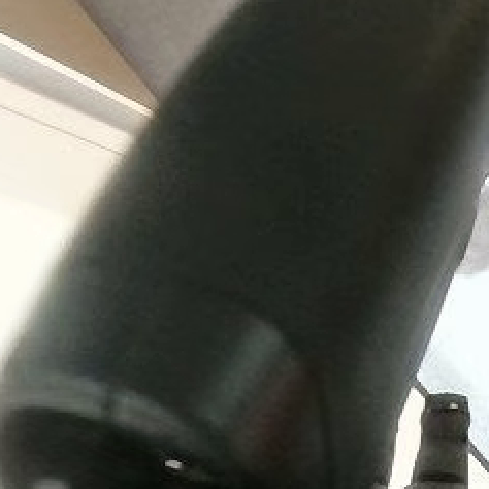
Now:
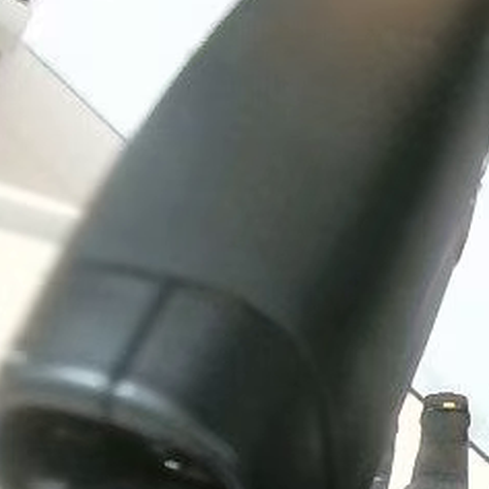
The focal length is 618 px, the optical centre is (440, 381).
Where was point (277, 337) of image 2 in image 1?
on the gripper
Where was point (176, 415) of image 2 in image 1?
on the gripper
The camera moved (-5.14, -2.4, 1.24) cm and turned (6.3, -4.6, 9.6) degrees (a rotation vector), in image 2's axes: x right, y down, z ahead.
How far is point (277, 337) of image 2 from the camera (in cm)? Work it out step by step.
Same point in image 1: it moves with the camera, so can't triangulate
Depth by eye ≈ 5.3 cm
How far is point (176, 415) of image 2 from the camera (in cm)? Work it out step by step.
Same point in image 1: it moves with the camera, so can't triangulate
Depth by eye ≈ 4.9 cm
